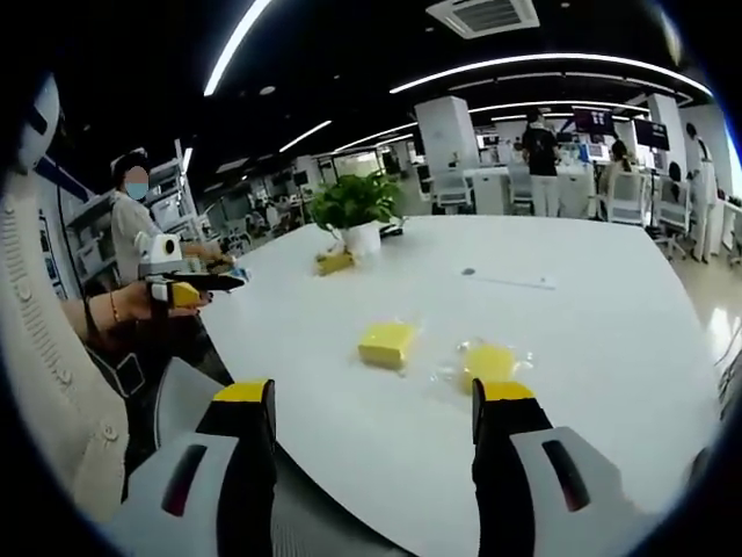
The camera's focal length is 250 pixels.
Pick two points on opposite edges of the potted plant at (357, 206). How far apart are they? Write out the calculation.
Physical size ≈ 27.8 cm
Opposite edges: (339, 231), (383, 173)
Size in pixels = √((383 − 339)² + (231 − 173)²) = 73 px
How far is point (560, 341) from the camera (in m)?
0.328
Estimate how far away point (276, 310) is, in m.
0.734
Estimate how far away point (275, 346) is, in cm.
55.3
